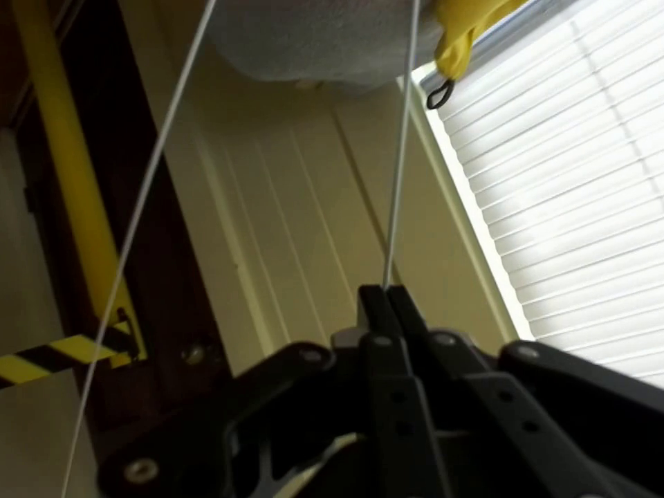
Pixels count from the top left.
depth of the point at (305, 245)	35.6 inches
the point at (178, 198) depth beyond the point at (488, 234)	17.7 inches
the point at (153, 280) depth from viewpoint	49.8 inches
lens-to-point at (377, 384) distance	4.0 inches
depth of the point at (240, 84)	38.0 inches
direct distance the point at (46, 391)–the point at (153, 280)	32.1 inches
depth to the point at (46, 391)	67.2 inches
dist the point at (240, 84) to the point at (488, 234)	22.1 inches
